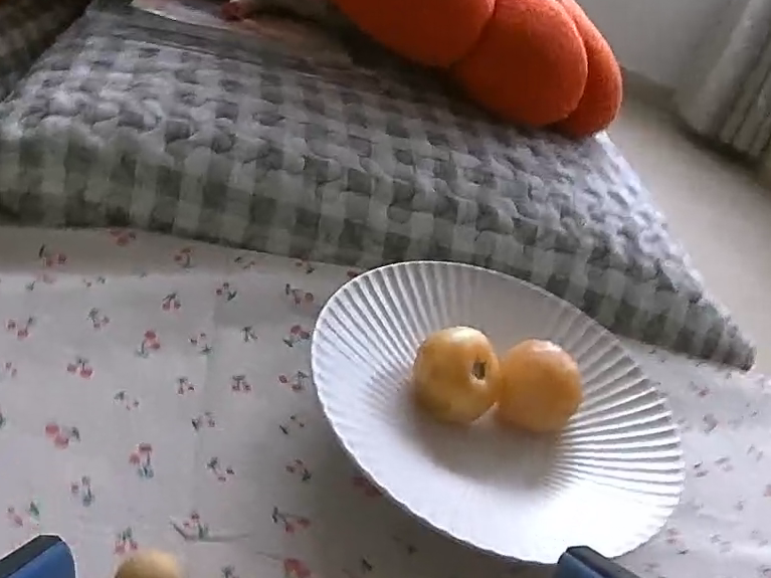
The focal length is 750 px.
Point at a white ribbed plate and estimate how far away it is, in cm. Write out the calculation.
Location: (601, 484)
Opposite edges: (328, 300), (662, 523)
Span in the image = sqrt((662 - 328)**2 + (523 - 300)**2) = 402 px
True span ~ 21.1 cm
Distance from the camera = focal length * true span / span in the image = 750 * 21.1 / 402 = 39.4 cm
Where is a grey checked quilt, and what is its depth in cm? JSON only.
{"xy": [149, 121], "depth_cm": 45.1}
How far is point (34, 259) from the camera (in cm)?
43.1
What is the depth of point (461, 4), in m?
0.499
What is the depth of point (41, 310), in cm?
40.0
